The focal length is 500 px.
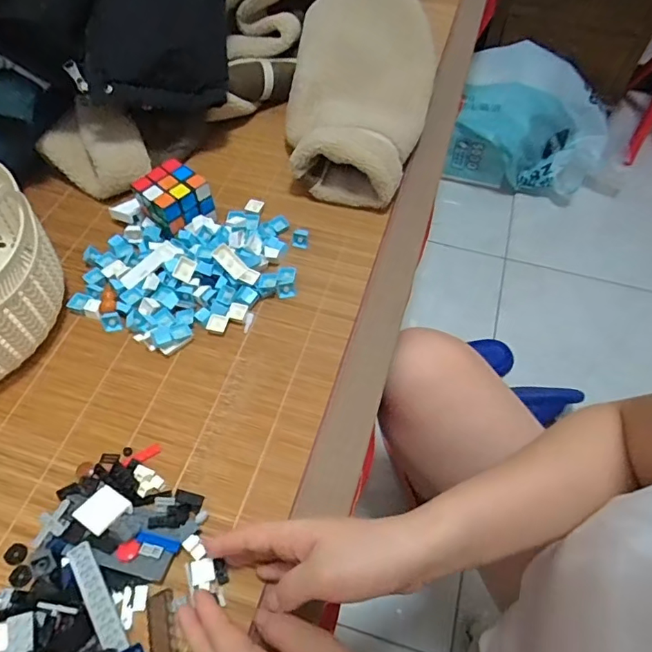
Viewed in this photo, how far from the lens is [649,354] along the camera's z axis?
3.408ft

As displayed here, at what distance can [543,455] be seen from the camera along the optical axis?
362 mm

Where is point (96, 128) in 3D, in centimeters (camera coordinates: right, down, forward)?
(-27.2, -23.4, 59.8)

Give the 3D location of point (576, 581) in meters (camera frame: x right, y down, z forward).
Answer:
(0.154, 0.157, 0.303)

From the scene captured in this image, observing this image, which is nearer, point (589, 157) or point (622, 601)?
point (622, 601)

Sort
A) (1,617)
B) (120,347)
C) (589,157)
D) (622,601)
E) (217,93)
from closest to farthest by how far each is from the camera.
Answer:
(622,601) < (1,617) < (120,347) < (217,93) < (589,157)

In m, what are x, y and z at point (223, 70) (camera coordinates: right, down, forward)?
(-0.132, -0.331, 0.642)

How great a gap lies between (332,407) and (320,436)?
0.094 ft

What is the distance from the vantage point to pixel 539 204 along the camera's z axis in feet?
4.083

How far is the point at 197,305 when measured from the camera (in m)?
0.514

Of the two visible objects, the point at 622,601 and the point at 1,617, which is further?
the point at 1,617

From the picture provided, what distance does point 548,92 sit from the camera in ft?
3.957

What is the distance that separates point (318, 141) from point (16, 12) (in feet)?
1.076

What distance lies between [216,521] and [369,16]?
25.96 inches

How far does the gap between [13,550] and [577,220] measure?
52.49 inches

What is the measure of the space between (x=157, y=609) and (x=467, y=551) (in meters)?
0.231

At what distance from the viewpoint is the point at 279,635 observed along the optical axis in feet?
1.038

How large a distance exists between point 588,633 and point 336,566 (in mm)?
145

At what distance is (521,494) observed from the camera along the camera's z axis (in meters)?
0.336

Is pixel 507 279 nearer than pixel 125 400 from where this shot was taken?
No

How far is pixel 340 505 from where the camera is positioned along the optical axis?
0.418 metres

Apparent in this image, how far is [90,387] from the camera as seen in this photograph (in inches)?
18.84

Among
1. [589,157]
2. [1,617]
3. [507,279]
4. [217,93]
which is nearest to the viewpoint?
[1,617]
